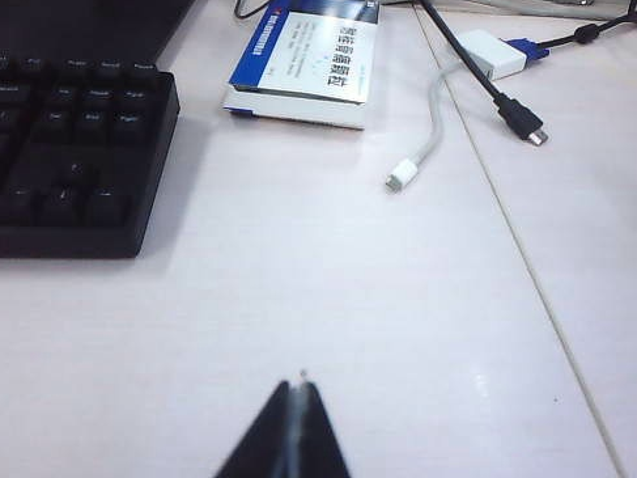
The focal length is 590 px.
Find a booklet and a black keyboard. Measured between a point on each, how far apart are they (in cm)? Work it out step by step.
Booklet: pixel (304, 60), depth ~ 44.4 cm
Black keyboard: pixel (38, 157), depth ~ 29.6 cm
Offset in the image plane ~ 14.0 cm
Depth offset = 44.4 - 29.6 = 14.8 cm
Distance = sqrt(offset in the image plane**2 + depth offset**2) = sqrt(14.0**2 + 14.8**2) = 20.4 cm
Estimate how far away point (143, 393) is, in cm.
24.0
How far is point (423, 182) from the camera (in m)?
0.368
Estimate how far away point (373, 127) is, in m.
0.412
